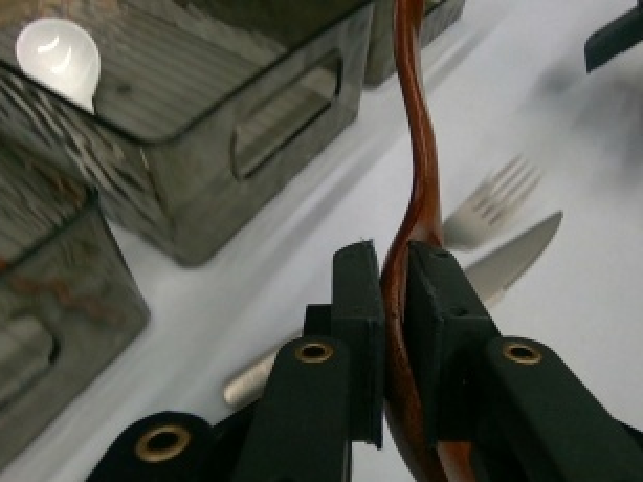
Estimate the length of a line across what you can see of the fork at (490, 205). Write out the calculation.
Actual size: about 2.5 cm
Opposite edges: (473, 190), (506, 220)
Apparent size = sqrt((506 - 473)^2 + (220 - 190)^2) = 45 px
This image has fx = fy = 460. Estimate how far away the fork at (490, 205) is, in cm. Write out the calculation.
Depth = focal length * actual size / apparent size = 460 * 2.5 / 45 = 25.6 cm
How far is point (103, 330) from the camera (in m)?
0.167
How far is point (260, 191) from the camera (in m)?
0.224
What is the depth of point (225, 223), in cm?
21.0
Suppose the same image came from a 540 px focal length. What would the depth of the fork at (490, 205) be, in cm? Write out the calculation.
Depth = focal length * actual size / apparent size = 540 * 2.5 / 45 = 30.0 cm
